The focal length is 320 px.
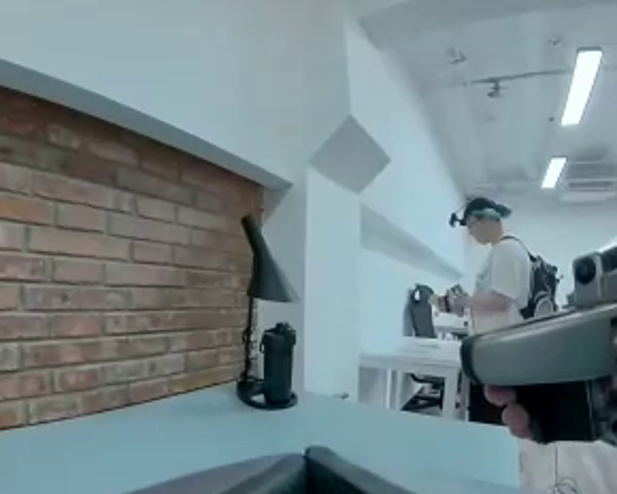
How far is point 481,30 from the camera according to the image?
88.76 inches

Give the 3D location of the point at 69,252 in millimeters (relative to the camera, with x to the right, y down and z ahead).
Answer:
(-500, -1, 581)

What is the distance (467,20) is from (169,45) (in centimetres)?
113.4

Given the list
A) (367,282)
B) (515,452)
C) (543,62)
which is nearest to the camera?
(515,452)

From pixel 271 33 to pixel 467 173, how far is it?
4.851 meters

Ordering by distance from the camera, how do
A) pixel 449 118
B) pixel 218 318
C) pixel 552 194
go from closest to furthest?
pixel 218 318 → pixel 449 118 → pixel 552 194

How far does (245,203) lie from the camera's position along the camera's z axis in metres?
1.061

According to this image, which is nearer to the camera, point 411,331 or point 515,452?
point 515,452

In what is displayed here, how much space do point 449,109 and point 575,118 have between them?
1414mm

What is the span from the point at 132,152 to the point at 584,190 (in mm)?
6781

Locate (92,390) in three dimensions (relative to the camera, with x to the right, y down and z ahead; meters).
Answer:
(-0.477, 0.304, 0.578)

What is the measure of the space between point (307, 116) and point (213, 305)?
700mm

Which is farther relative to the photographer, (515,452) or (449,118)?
(449,118)

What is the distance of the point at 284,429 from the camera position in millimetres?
605

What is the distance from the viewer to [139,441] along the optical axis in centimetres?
48.8

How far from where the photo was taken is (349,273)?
1.240 meters

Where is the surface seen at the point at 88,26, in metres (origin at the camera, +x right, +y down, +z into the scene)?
(-0.421, -0.445, 0.502)

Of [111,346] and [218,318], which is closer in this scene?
[111,346]

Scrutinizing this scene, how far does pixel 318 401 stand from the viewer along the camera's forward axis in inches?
31.10

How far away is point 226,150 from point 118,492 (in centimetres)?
77.1

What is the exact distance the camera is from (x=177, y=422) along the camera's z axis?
1.938ft

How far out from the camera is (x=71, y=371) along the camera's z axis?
547 mm

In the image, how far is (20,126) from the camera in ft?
1.644
